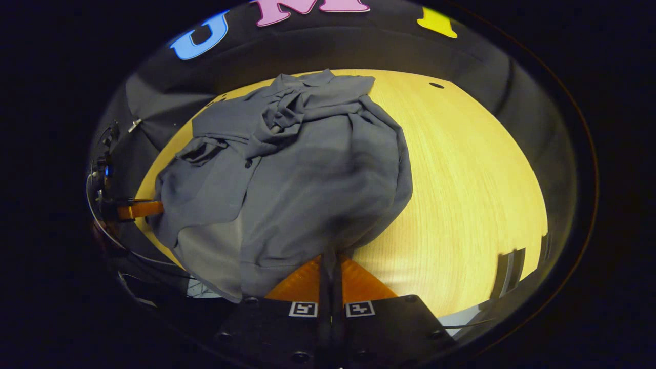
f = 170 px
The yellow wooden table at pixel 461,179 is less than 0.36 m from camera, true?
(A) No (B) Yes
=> (B)
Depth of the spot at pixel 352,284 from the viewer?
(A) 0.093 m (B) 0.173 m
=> (A)
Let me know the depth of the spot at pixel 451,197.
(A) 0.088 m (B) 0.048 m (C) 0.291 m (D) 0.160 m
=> (D)
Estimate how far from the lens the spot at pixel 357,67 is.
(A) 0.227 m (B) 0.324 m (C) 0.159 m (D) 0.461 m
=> (D)
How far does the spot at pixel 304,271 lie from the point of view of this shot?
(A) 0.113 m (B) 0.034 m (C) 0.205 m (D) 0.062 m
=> (A)
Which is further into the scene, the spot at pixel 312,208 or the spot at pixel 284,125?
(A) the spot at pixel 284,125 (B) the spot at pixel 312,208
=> (A)
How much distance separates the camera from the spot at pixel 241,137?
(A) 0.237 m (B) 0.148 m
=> (A)
